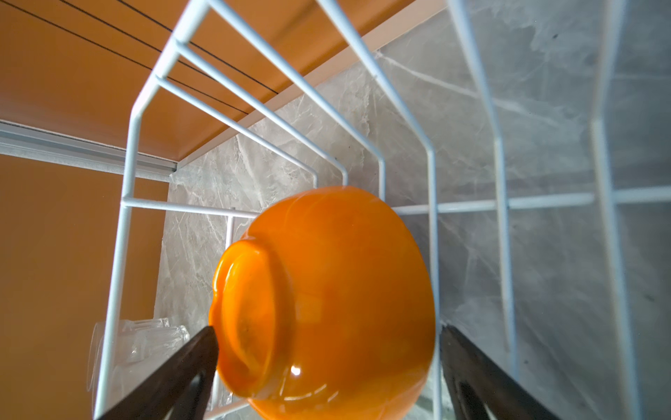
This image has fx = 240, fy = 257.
Question: Which way, left or right, should you tell someone standing in front of the camera and facing it to turn so the dish rack near x=606, y=60 is straight ahead?
A) left B) right
Answer: A

Question: Suppose the picture is rotated 270 degrees counterclockwise. Is the dish rack near x=606, y=60 then in the bottom or top half?
A) bottom B) top
Answer: A

